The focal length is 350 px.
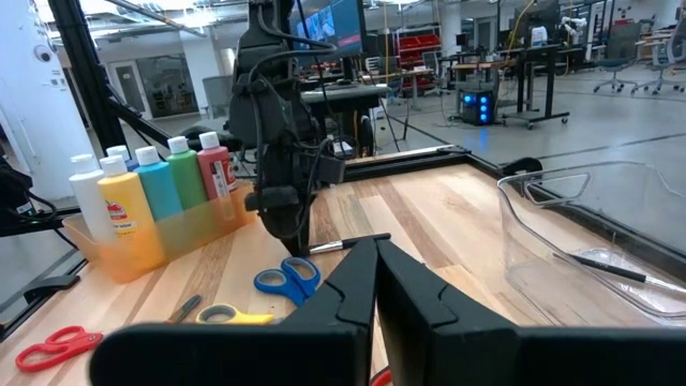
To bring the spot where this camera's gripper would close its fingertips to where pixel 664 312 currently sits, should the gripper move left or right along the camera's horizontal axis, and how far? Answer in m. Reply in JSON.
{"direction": "right", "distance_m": 0.275}

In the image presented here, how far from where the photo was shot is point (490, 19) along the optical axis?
4471 millimetres

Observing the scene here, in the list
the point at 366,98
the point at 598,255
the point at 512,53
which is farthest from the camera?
the point at 512,53

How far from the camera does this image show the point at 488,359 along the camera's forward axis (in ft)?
0.132

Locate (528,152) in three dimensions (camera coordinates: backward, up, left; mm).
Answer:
(-3433, 415, -1843)

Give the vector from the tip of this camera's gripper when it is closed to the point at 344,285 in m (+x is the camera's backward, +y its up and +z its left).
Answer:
(0.036, -0.001, 0.010)

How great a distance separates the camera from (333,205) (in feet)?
2.108

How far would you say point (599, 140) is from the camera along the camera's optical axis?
3.481m

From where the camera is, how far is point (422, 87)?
4.871m

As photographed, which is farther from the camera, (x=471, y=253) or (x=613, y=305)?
(x=471, y=253)

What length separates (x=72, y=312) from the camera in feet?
1.392

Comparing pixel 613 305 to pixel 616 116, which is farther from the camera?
pixel 616 116

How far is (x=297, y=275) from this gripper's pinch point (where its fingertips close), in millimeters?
327

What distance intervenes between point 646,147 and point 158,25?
5407 mm

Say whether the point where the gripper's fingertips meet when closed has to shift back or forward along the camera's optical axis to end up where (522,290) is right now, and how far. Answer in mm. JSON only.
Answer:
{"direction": "forward", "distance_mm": 254}

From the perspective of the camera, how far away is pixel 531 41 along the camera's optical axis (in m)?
4.001

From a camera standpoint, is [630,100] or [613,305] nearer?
[613,305]

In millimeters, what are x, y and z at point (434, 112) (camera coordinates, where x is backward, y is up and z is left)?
(-5168, 1225, -1366)

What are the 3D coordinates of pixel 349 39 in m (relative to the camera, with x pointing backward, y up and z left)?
(-1.125, 0.503, -0.025)

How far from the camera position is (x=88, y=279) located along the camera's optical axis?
1.633ft

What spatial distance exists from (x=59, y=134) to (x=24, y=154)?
349 mm

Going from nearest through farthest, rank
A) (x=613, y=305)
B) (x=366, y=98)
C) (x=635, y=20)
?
(x=613, y=305) < (x=366, y=98) < (x=635, y=20)

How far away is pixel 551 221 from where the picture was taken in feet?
1.598

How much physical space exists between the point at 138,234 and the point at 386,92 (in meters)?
1.046

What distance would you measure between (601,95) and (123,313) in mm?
6428

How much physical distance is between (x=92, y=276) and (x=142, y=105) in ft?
14.860

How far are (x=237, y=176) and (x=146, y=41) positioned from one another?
4534 millimetres
